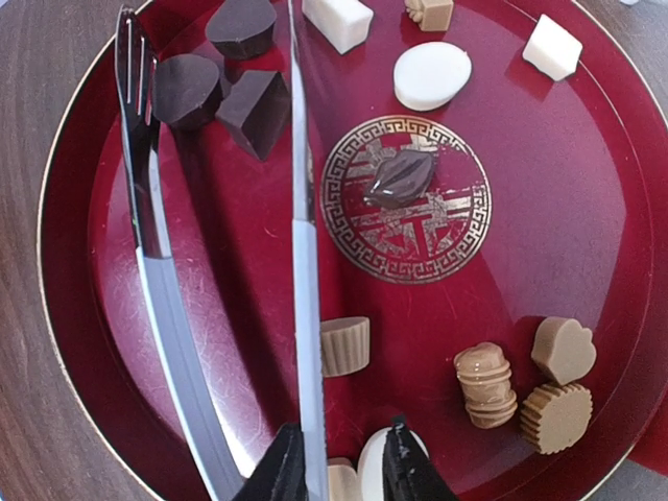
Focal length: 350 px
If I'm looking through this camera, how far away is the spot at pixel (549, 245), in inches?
5.3 inches
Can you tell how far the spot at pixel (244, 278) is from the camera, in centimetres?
13.0 centimetres
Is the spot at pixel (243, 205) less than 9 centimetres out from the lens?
no
